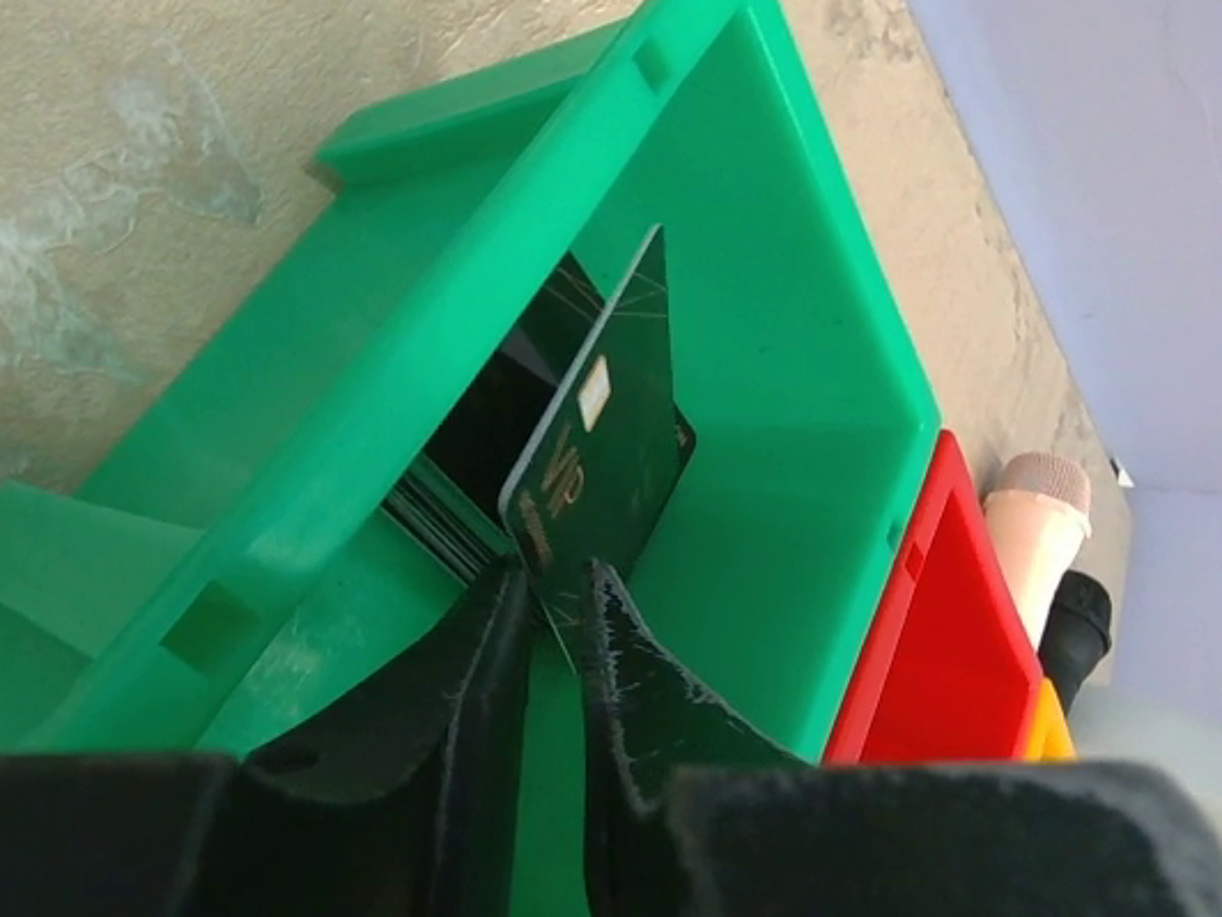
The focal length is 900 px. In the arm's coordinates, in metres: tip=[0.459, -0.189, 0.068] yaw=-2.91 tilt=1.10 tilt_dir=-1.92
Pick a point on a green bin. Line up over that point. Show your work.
Green bin: pixel (221, 584)
Where the gripper would land: (381, 552)
Error right in the picture: about -0.069 m
Error up in the picture: about 0.010 m (measured in the arm's xy plane; from this camera angle, the point appears below the landing spot)
Picture right, in the arm's axes = (cos(yaw), sin(yaw)) = (cos(-2.91), sin(-2.91)) = (-0.973, -0.230)
Picture up, in the arm's axes = (-sin(yaw), cos(yaw)) = (0.230, -0.973)
Move = error right * picture right + error up * picture up = -0.069 * (-0.973, -0.230) + 0.010 * (0.230, -0.973) = (0.069, 0.006) m
New position = tip + move = (0.459, -0.189) + (0.069, 0.006) = (0.528, -0.183) m
Length of the move = sqrt(0.069^2 + 0.006^2) = 0.069 m
Lined up to begin with (within 0.02 m)? 0.069 >= 0.02, so no
